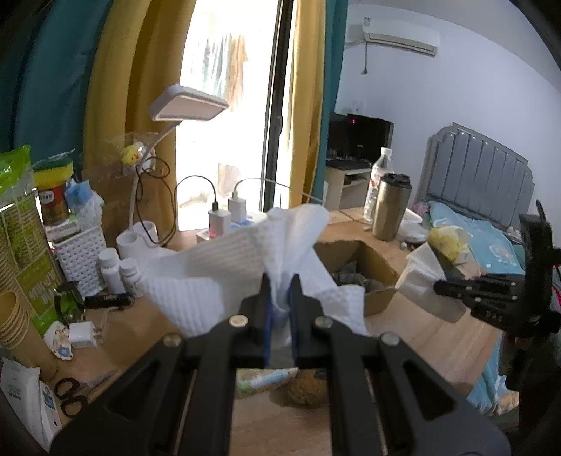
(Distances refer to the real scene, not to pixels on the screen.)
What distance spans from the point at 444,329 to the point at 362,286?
18.4cm

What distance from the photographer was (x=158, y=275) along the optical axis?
0.123 metres

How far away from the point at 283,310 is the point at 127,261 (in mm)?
289

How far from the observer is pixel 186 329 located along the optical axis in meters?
0.103

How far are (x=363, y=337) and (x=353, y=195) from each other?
169.2 cm

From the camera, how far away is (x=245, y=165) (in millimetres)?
1624

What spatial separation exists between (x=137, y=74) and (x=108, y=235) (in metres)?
0.397

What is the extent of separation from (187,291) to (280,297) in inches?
2.19

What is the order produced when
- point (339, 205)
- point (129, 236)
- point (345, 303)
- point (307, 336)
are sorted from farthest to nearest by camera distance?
point (339, 205), point (129, 236), point (345, 303), point (307, 336)

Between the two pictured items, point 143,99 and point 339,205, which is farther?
point 339,205

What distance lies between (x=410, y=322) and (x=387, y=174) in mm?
363

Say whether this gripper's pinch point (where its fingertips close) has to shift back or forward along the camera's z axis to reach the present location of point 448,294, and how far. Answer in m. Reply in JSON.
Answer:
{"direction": "forward", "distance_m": 0.053}

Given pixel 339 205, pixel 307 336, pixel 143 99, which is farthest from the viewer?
pixel 339 205

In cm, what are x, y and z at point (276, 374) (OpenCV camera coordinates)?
(-0.3, 14.6, 17.5)

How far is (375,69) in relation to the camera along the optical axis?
5.410ft

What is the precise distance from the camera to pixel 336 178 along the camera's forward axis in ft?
4.518

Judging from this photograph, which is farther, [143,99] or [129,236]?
[143,99]

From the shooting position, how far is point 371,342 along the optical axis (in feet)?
0.225

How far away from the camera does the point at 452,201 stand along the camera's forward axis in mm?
1717

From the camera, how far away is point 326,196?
4.777 ft

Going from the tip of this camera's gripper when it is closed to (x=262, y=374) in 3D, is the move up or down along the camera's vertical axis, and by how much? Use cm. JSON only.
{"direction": "down", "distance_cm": 10.9}

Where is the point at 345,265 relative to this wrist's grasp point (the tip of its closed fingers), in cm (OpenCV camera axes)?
(12.4, 3.7, 24.9)

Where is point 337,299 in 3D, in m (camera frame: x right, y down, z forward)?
(0.034, 0.042, 0.115)

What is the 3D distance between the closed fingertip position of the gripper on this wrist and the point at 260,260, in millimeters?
25

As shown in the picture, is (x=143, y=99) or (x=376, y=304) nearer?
(x=376, y=304)

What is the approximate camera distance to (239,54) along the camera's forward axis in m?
1.274

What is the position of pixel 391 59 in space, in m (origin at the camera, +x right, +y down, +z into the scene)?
(1.183, -1.752, 1.507)
